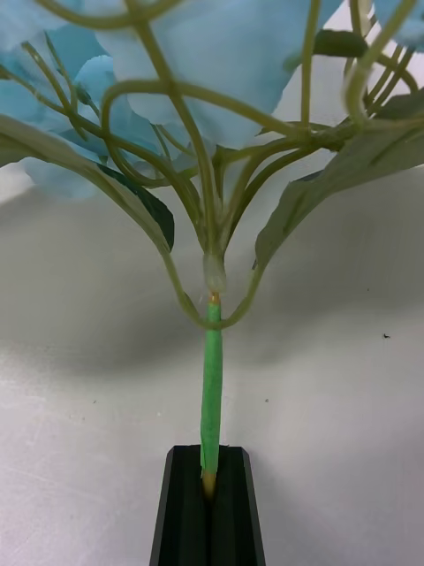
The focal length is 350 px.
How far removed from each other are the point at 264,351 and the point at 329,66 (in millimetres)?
111

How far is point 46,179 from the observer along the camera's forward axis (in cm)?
12.2

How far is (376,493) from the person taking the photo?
103 mm

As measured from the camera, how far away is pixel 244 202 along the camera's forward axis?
123mm

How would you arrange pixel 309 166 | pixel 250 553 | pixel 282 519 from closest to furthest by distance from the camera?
pixel 250 553 < pixel 282 519 < pixel 309 166

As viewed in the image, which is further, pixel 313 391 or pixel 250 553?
pixel 313 391

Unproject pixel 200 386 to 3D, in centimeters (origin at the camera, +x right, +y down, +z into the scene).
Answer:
(-0.3, 3.3, 11.1)

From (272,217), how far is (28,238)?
87mm

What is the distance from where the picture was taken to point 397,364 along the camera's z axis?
0.110 meters

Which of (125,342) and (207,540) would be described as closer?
(207,540)

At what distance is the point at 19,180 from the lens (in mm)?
128

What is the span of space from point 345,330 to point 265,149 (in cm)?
6.8

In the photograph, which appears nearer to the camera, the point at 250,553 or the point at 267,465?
the point at 250,553

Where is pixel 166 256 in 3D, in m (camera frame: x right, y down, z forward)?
(-0.015, -0.009, 0.119)

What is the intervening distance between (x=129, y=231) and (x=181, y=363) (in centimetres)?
4.9

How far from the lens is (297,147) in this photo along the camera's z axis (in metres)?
0.125

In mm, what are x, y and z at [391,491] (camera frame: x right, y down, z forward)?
(54, 62, 103)

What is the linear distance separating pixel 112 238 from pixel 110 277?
0.046 ft

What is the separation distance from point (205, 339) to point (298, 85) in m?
0.104

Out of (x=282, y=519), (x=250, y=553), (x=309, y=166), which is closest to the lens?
(x=250, y=553)

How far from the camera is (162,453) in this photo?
0.108 metres

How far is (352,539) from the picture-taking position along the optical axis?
0.101 meters

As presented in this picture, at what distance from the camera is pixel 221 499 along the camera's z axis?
8.3 cm
